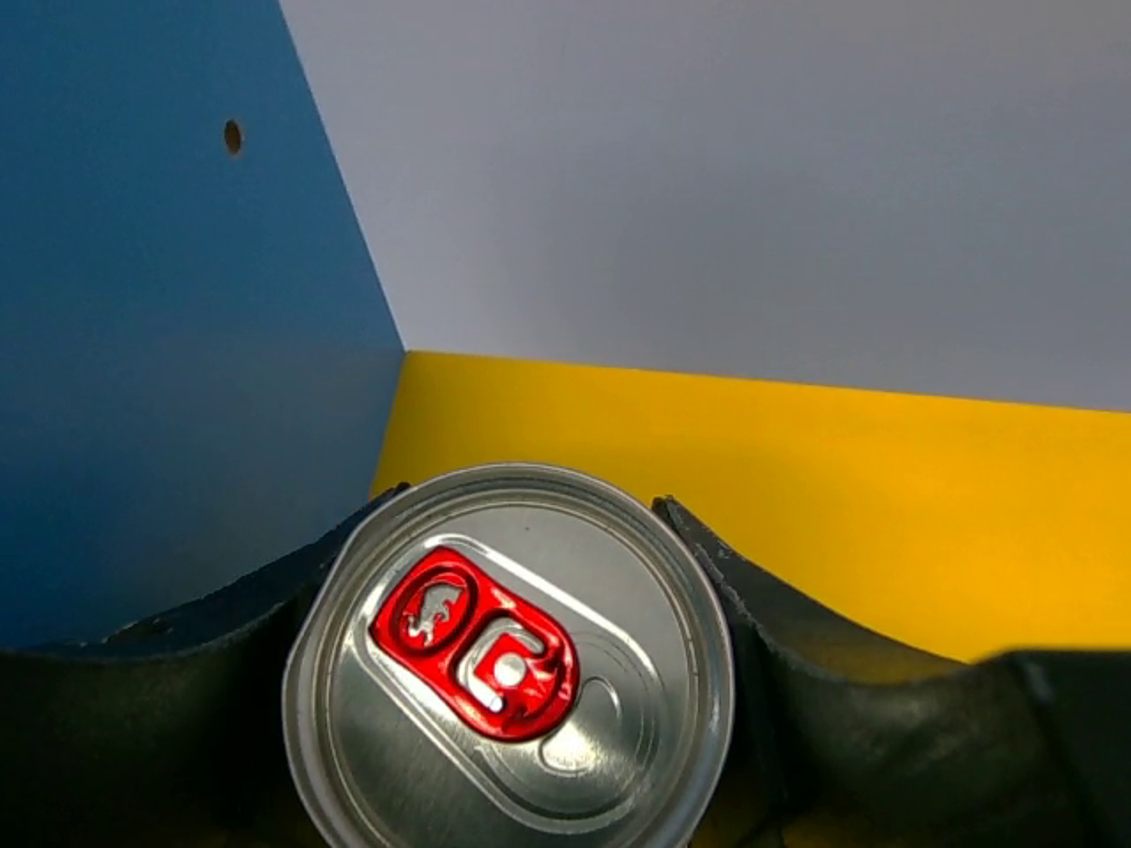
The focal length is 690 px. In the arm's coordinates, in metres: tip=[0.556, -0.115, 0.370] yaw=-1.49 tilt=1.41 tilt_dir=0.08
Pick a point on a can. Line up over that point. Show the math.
Can: pixel (508, 679)
Going straight down, the gripper lands at: (538, 606)
Error right in the image ≈ -0.001 m
Error up in the image ≈ -0.044 m
Image right, in the arm's axes = (cos(yaw), sin(yaw)) = (cos(-1.49), sin(-1.49)) = (0.081, -0.997)
Image up, in the arm's axes = (-sin(yaw), cos(yaw)) = (0.997, 0.081)
Move = error right * image right + error up * image up = -0.001 * (0.081, -0.997) + (-0.044) * (0.997, 0.081) = (-0.044, -0.003) m
Goal = tip + move = (0.556, -0.115) + (-0.044, -0.003) = (0.512, -0.118) m
Distance to move = sqrt((-0.044)^2 + (-0.003)^2) = 0.044 m
Lined up before the move (within 0.02 m)? 0.044 >= 0.02, so no
